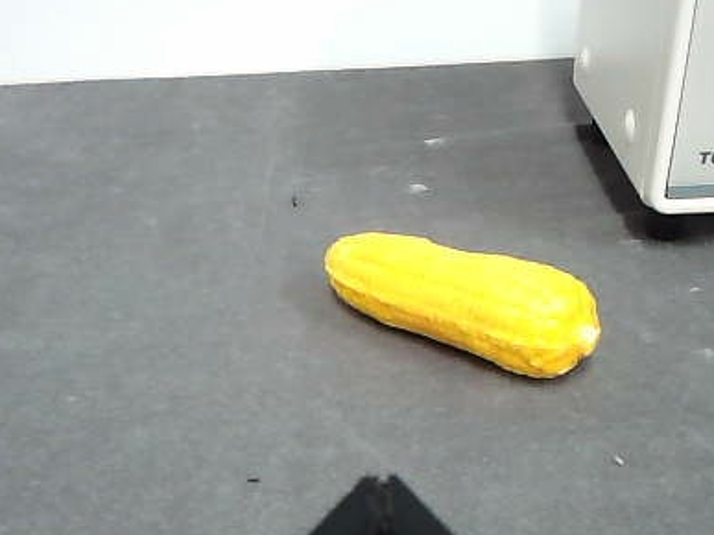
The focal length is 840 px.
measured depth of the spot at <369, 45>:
0.757 meters
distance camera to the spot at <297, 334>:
0.387 meters
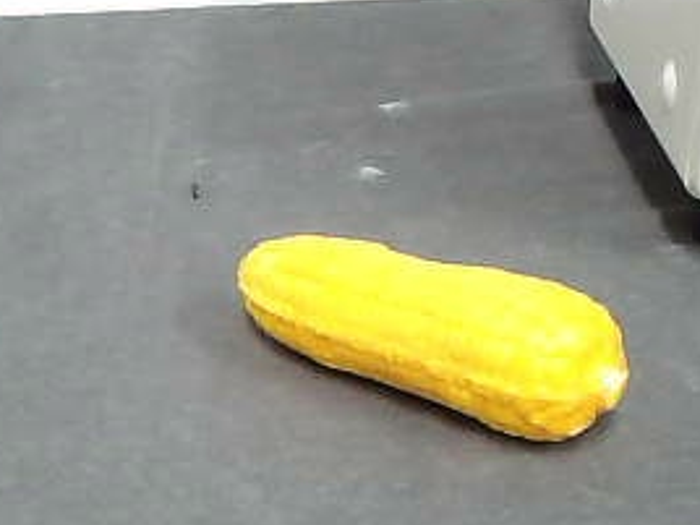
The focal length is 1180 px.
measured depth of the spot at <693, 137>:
0.428 meters
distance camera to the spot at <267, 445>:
0.351 meters
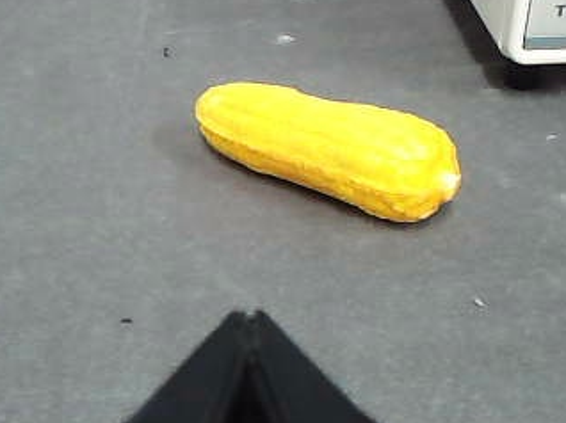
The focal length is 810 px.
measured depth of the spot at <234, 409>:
0.104 meters
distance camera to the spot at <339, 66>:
0.485 meters
